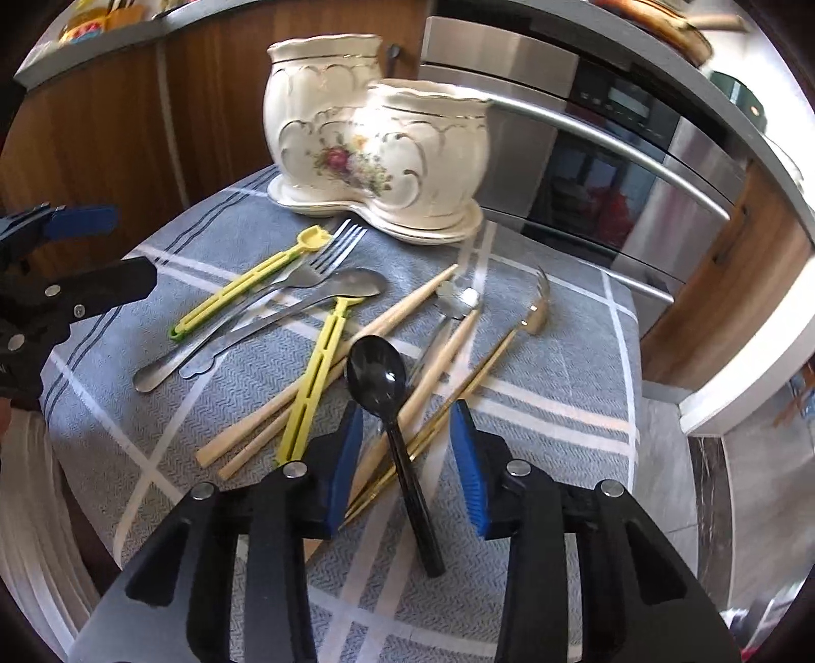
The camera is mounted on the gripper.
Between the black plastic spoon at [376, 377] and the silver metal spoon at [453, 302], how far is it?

approximately 3.0 inches

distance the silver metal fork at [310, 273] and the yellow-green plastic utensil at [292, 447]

approximately 4.9 inches

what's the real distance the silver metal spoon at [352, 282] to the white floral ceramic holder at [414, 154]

approximately 3.5 inches

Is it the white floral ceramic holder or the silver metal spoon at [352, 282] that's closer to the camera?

the white floral ceramic holder

